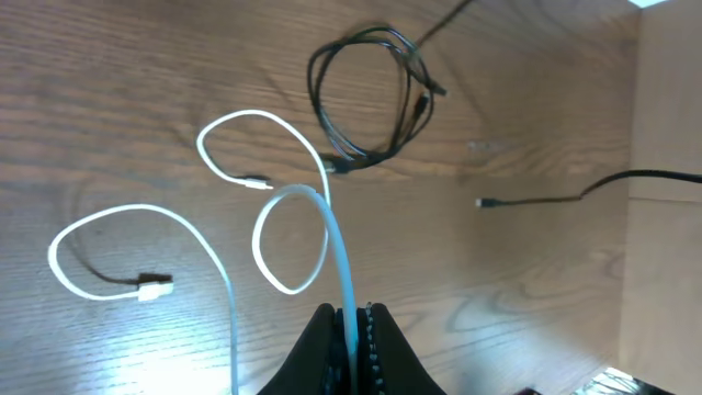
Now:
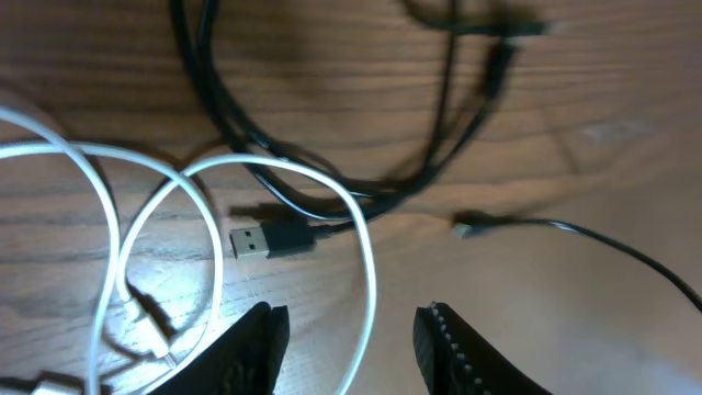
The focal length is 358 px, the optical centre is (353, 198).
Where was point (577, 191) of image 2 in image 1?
[467, 174]
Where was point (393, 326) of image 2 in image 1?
[377, 223]
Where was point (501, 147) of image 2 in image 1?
[426, 145]
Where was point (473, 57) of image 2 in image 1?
[411, 103]
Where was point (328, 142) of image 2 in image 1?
[353, 131]
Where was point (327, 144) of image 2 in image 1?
[352, 131]
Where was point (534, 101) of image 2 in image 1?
[440, 126]
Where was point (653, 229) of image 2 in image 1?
[517, 206]
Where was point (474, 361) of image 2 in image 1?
on the gripper
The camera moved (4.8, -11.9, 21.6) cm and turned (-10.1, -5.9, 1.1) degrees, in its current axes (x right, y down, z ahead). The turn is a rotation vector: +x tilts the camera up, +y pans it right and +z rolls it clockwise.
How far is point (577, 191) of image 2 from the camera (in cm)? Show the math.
Match in image 1: (467, 174)
Lens distortion: small
With the camera's turn undone = (467, 174) rotated by (10.1, 5.9, -1.1) degrees = (512, 104)
Parallax in y = 104 - 191 = -87 px
Pixels from centre = 104 - 198 = -94 px
Depth = (focal length · move down - pixels from centre · move ahead) / parallax = (358 · (-11.9) - (-94) · 21.6) / (-87) = (-4260.2 - (-2030.4)) / (-87) = -2229.8 / (-87) = 25.6 cm
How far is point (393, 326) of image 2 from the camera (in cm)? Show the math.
Match in image 1: (377, 223)
Lens distortion: small
With the camera's turn undone = (377, 223) rotated by (10.1, 5.9, -1.1) degrees = (415, 159)
Parallax in y = 159 - 326 = -167 px
Pixels from centre = 159 - 198 = -39 px
Depth = (focal length · move down - pixels from centre · move ahead) / parallax = (358 · (-11.9) - (-39) · 21.6) / (-167) = (-4260.2 - (-842.4)) / (-167) = -3417.8 / (-167) = 20.5 cm
